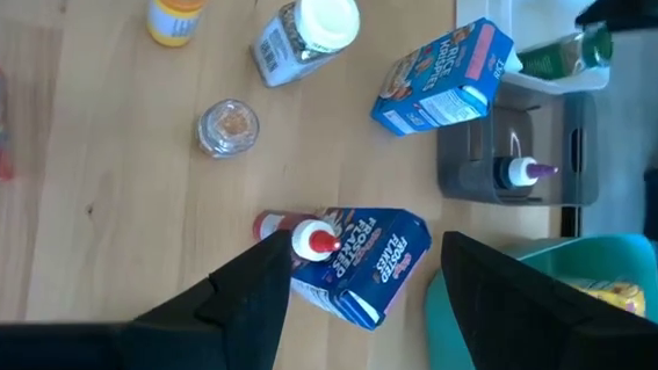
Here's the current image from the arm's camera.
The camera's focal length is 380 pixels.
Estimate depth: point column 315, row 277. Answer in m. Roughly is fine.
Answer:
0.27 m
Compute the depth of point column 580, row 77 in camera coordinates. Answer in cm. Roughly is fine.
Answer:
47 cm
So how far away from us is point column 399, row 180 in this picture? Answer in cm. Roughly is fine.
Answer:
41 cm
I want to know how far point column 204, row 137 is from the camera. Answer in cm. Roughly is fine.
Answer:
28 cm
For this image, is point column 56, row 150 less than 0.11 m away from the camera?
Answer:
No
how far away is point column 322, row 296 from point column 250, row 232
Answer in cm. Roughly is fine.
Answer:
10 cm
